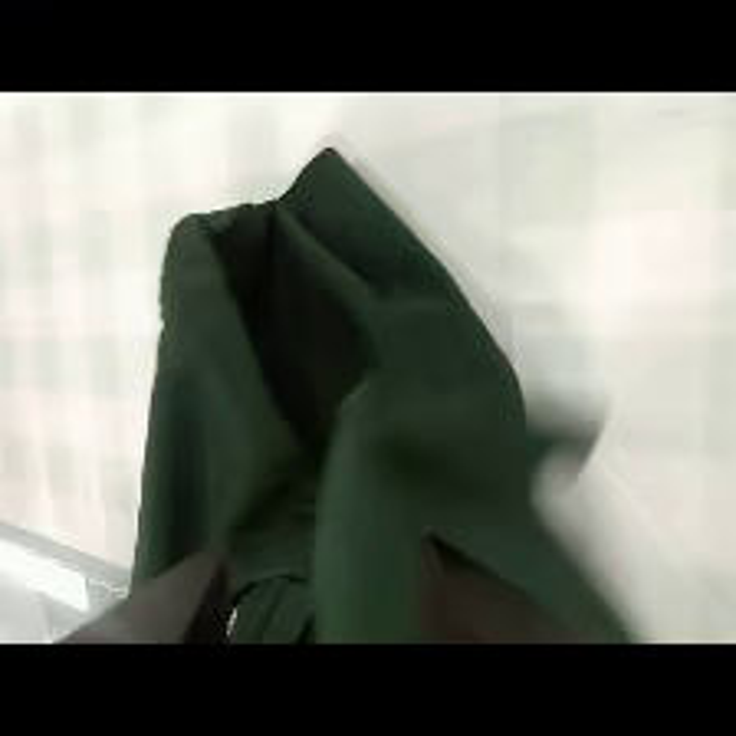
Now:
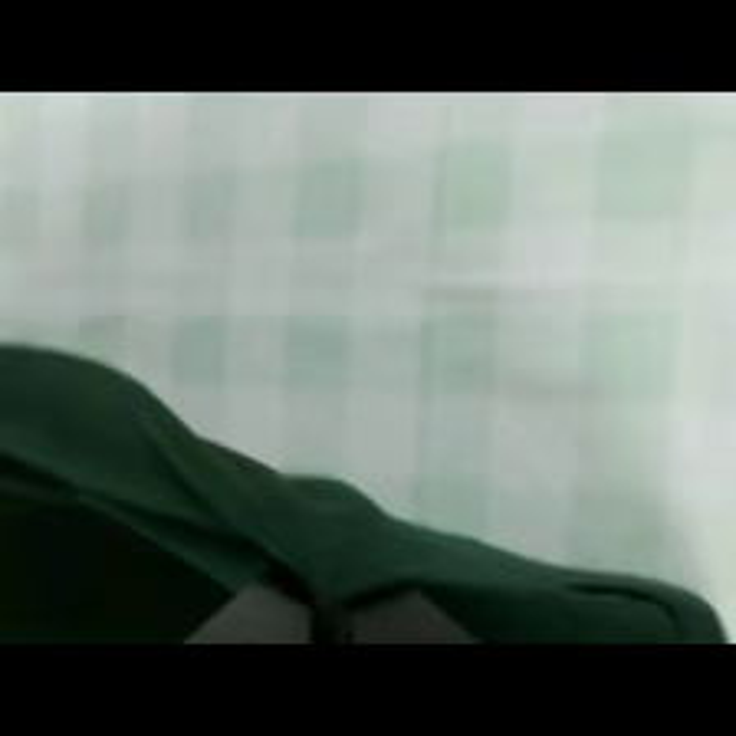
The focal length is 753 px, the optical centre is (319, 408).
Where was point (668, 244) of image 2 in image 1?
out of view
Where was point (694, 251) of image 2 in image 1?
out of view
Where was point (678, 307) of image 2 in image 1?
out of view
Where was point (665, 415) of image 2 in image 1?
out of view
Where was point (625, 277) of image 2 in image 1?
out of view
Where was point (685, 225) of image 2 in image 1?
out of view
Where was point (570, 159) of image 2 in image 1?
out of view
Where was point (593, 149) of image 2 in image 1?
out of view
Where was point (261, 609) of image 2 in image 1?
on the gripper
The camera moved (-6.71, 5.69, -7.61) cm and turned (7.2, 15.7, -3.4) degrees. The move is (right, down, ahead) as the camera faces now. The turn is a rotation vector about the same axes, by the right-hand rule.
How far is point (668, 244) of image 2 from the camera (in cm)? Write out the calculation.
Match in image 1: out of view, so can't triangulate
Depth by eye ≈ 33.3 cm
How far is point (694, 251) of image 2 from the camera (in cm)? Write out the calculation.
Match in image 1: out of view, so can't triangulate
Depth by eye ≈ 32.9 cm
